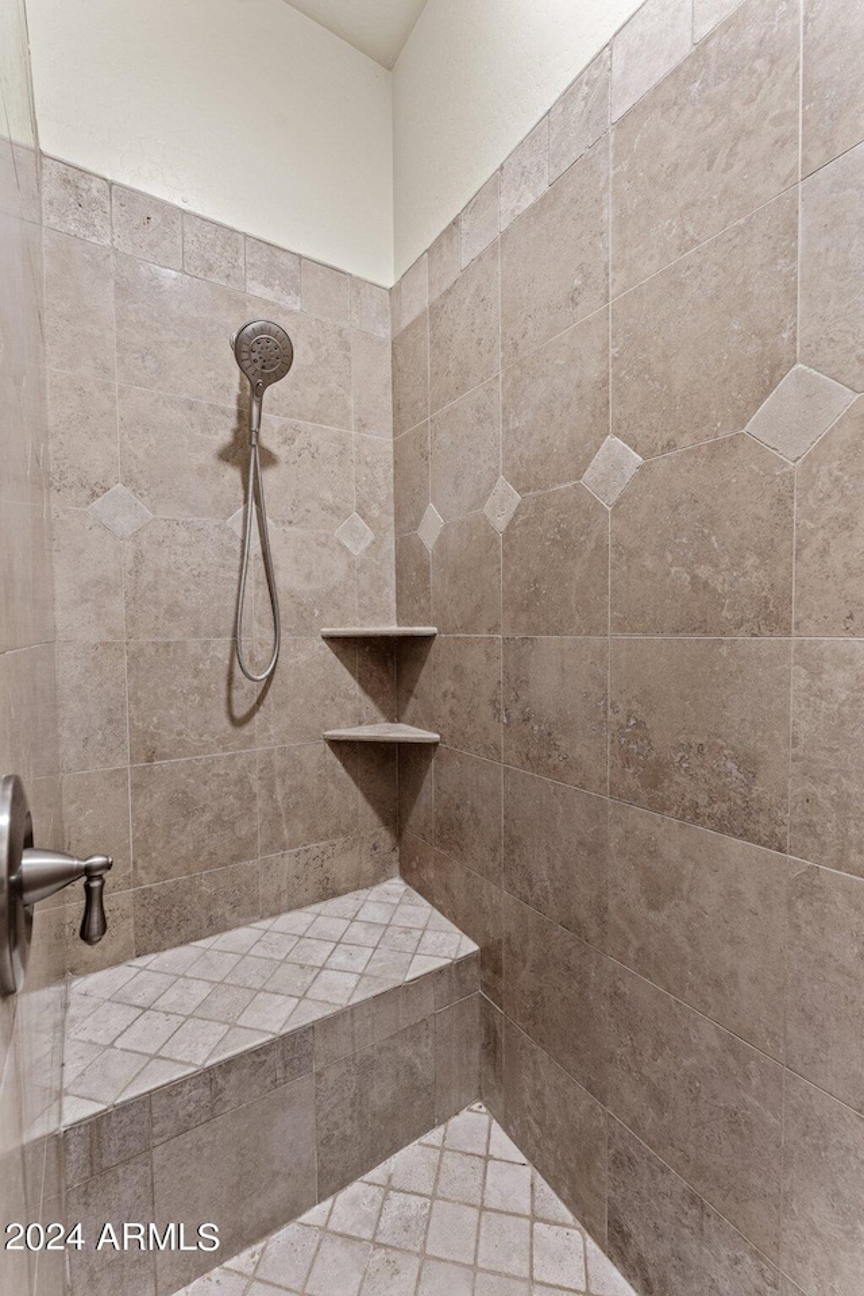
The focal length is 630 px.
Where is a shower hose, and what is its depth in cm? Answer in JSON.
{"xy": [266, 555], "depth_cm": 143.4}
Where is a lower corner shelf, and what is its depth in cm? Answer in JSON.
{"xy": [382, 735], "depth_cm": 149.9}
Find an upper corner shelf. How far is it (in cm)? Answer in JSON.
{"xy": [380, 632], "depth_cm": 150.0}
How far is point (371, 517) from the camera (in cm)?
161.6
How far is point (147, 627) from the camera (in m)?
1.35
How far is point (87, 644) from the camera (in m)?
1.28
